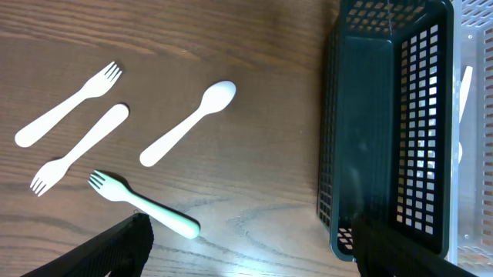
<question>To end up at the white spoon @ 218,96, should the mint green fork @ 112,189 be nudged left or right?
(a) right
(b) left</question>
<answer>a</answer>
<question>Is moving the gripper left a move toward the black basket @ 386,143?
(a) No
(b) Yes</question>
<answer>a</answer>
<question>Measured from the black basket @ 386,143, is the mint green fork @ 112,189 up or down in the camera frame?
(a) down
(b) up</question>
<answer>a</answer>
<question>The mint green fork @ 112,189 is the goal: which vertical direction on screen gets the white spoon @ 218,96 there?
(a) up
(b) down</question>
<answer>b</answer>
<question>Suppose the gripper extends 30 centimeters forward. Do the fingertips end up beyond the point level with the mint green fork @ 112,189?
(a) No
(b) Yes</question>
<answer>b</answer>
